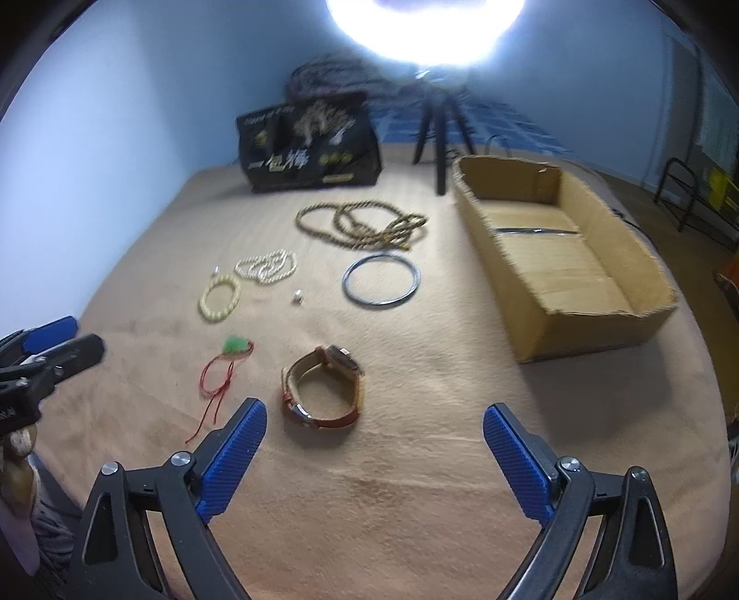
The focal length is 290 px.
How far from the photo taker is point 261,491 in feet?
0.528

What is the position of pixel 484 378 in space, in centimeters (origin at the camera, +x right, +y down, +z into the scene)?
(8.3, 4.3, 19.5)

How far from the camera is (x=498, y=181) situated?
321mm

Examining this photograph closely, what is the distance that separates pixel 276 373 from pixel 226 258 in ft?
0.667

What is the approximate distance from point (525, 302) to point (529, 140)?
74.4 cm

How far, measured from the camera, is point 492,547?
12.2cm

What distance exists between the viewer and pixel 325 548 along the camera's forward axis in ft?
0.442

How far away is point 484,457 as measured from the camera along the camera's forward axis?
6.33 inches

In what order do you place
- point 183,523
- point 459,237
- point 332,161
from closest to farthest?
point 183,523 → point 459,237 → point 332,161

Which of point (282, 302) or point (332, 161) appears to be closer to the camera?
point (282, 302)

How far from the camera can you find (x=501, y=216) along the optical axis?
30.9cm

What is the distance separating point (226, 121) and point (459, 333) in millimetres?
913

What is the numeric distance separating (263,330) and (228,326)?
0.143 ft

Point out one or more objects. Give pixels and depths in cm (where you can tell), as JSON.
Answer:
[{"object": "brown bead necklace", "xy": [360, 224]}, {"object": "open cardboard box", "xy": [642, 318]}, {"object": "brown-strapped wristwatch", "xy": [323, 393], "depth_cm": 20.4}, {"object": "dark bangle", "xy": [380, 286]}]

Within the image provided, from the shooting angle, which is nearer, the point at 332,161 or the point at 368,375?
the point at 368,375

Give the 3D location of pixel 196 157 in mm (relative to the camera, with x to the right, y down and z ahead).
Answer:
(-475, -447, 571)

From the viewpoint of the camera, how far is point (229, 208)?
1.406 feet

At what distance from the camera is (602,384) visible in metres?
0.172
